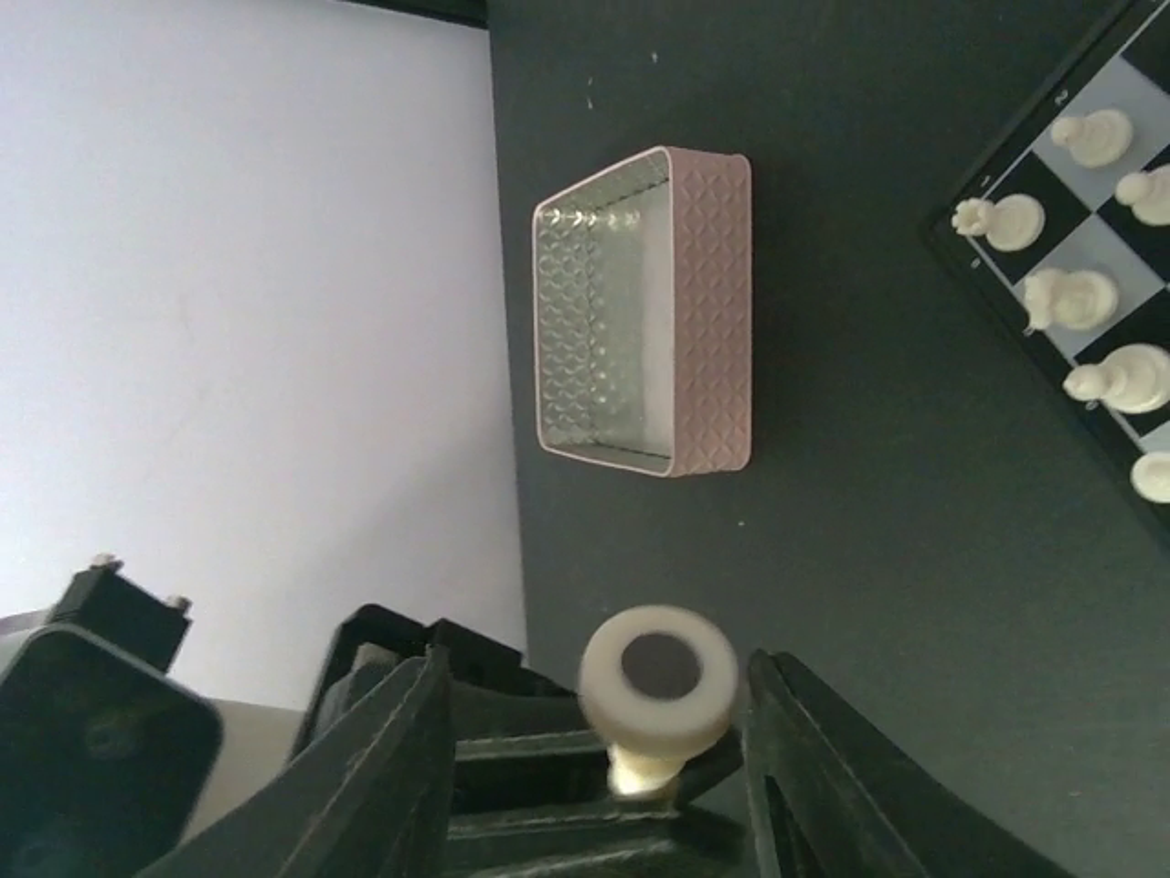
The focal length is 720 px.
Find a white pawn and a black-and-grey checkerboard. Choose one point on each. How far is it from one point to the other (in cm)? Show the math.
White pawn: pixel (1130, 379), depth ≈ 20.1 cm
Black-and-grey checkerboard: pixel (1119, 72), depth ≈ 20.9 cm
Difference in the image plane ≈ 9.2 cm
Depth difference = 20.9 - 20.1 = 0.8 cm
Distance = √(difference in the image plane² + depth difference²) = √(9.2² + 0.8²) = 9.2 cm
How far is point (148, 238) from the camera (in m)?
0.618
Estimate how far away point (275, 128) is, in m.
0.663
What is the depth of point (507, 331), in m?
0.703
